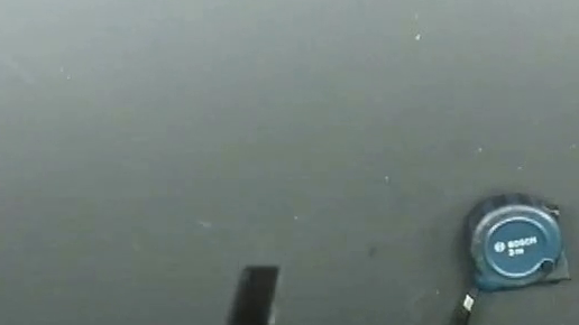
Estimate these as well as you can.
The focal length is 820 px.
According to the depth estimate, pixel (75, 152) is 0.57m from the camera.
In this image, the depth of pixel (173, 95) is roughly 0.56m.
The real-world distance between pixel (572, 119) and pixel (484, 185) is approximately 0.07m.
